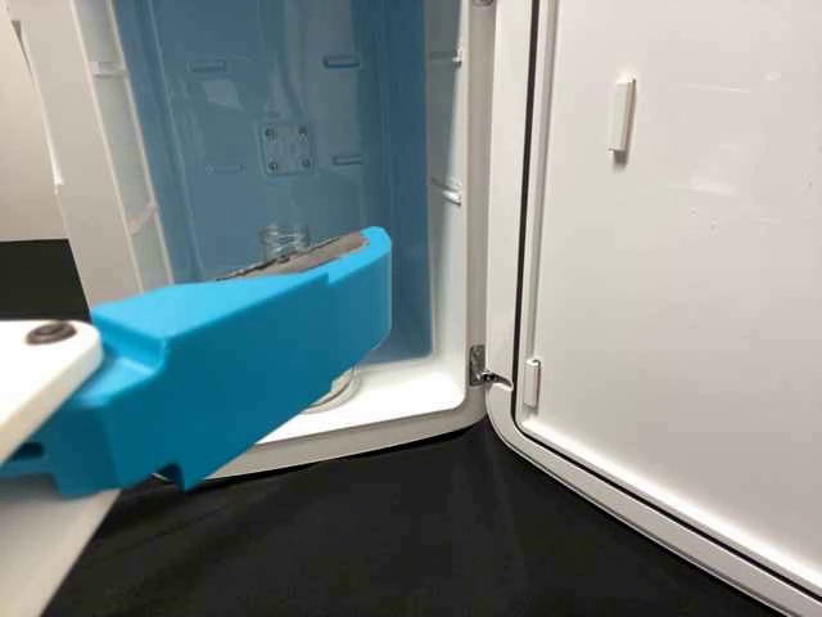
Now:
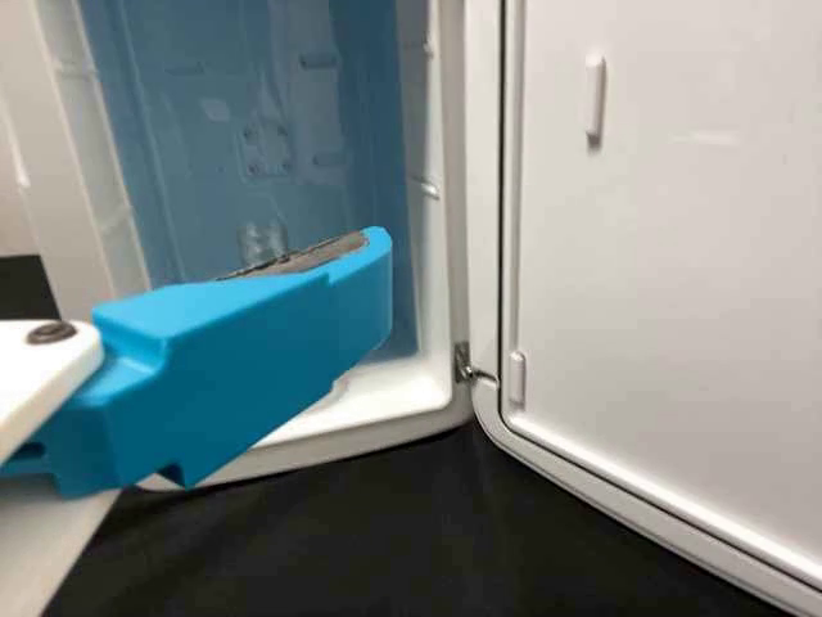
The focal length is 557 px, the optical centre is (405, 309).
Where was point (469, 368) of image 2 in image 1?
[483, 370]
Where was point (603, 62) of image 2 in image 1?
[633, 82]
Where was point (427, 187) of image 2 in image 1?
[448, 193]
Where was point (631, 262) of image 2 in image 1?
[651, 277]
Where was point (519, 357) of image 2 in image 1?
[535, 364]
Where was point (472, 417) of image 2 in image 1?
[484, 418]
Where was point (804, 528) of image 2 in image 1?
[810, 541]
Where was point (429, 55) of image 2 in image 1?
[457, 64]
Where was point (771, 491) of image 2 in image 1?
[779, 504]
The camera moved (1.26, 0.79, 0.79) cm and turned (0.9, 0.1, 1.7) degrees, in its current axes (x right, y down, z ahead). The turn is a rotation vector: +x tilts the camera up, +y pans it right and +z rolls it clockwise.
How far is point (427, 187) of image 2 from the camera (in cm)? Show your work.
Match in image 1: (448, 193)
Lens distortion: small
With the camera's turn undone = (448, 193) rotated by (-0.9, -0.1, -1.7) degrees = (444, 201)
Disparity in x = 444 - 427 = 17 px
Pixels from centre = 444 - 405 = 39 px
Depth = (focal length × move right - pixels from centre × move ahead) / disparity = (557 × 1.26 - 39 × 0.79) / 17 = (701.82 - 30.81) / 17 = 671.01 / 17 = 39.5 cm
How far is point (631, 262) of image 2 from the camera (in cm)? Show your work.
Match in image 1: (651, 277)
Lens distortion: small
With the camera's turn undone = (651, 277) rotated by (-0.9, -0.1, -1.7) degrees = (649, 279)
Disparity in x = 649 - 631 = 18 px
Pixels from centre = 649 - 405 = 244 px
Depth = (focal length × move right - pixels from centre × move ahead) / disparity = (557 × 1.26 - 244 × 0.79) / 18 = (701.82 - 192.76) / 18 = 509.06 / 18 = 28.3 cm
